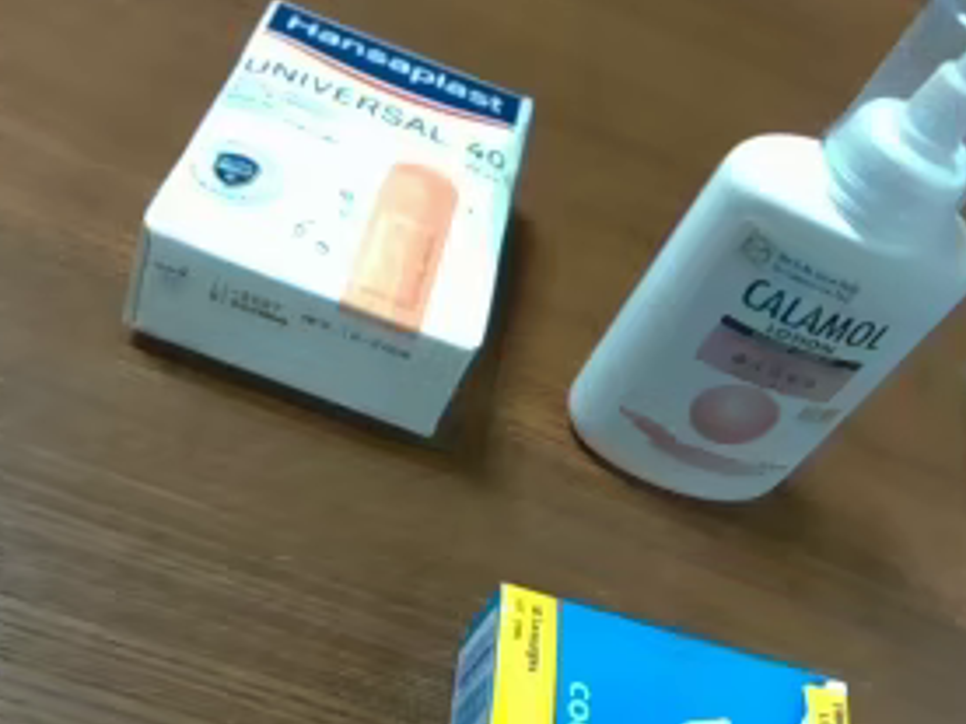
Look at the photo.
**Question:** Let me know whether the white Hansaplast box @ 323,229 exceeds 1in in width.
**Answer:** yes

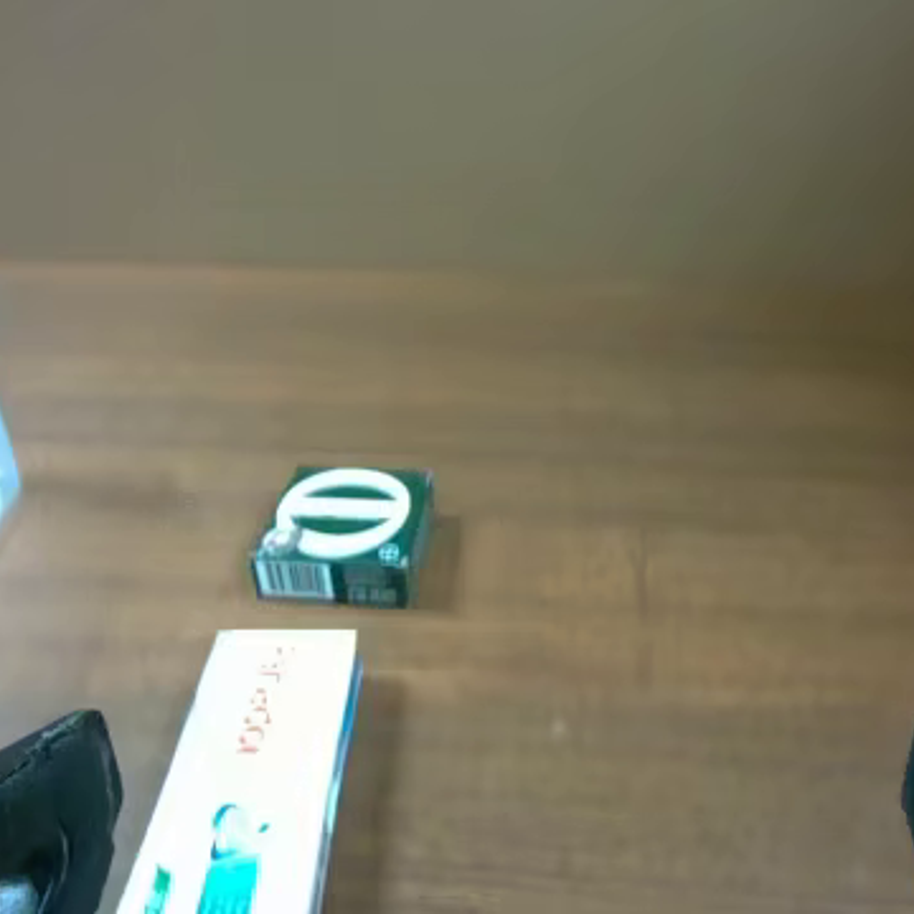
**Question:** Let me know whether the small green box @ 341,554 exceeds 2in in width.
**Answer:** yes

